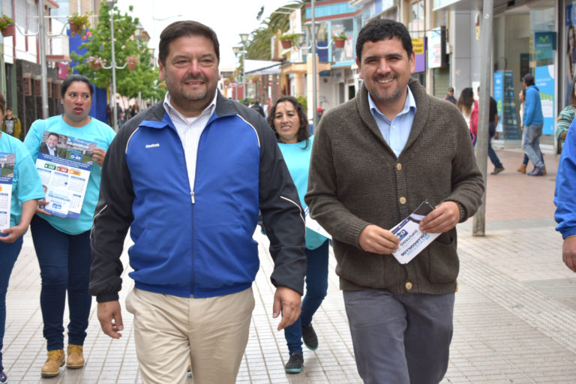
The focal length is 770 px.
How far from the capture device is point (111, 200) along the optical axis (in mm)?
3234

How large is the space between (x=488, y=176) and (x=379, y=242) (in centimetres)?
1422

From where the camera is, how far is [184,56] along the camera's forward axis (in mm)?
3145

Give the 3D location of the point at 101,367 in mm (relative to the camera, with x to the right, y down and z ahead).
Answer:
(-1286, 1208, 5301)

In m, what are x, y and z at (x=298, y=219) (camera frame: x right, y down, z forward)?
(0.05, 0.12, 3.25)

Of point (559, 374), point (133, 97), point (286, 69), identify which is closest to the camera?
point (559, 374)

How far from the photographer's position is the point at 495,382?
482 centimetres

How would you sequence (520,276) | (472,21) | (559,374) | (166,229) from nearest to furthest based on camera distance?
(166,229) < (559,374) < (520,276) < (472,21)

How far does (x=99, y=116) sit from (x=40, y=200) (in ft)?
93.4

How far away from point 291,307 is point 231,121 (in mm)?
800

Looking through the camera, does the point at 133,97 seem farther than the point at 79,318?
Yes

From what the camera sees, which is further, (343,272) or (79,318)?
(79,318)

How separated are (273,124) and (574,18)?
16253 millimetres

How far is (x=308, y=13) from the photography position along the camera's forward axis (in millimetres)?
61094

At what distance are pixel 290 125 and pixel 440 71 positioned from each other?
2636cm

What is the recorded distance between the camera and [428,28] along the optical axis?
31.7 m

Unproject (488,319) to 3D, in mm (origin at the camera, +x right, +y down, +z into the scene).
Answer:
(1630, 1033, 6242)

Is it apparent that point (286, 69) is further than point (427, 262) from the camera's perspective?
Yes

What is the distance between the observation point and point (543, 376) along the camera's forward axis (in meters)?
4.90

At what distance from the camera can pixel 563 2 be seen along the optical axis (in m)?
20.5

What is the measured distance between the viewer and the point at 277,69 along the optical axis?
54312mm

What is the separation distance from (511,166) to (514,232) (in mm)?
9184

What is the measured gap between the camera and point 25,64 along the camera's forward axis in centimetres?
3691
